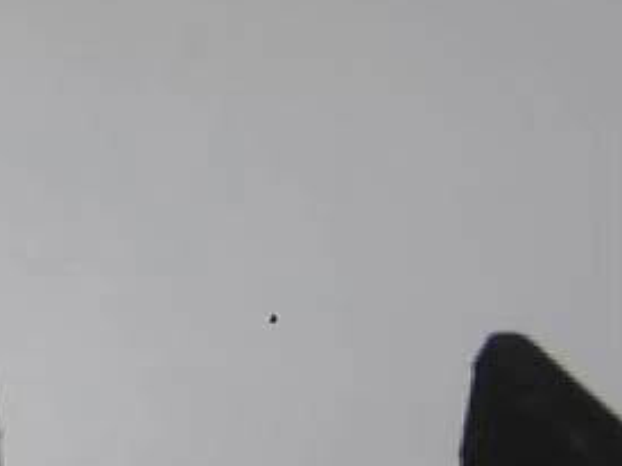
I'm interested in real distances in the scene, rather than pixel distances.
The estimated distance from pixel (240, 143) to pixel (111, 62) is 6 centimeters.
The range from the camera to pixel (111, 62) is 41 centimeters.
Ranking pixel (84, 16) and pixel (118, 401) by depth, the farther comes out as pixel (84, 16).
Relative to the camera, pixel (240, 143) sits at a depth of 39 centimeters.
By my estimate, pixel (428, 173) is 38 centimeters from the camera.
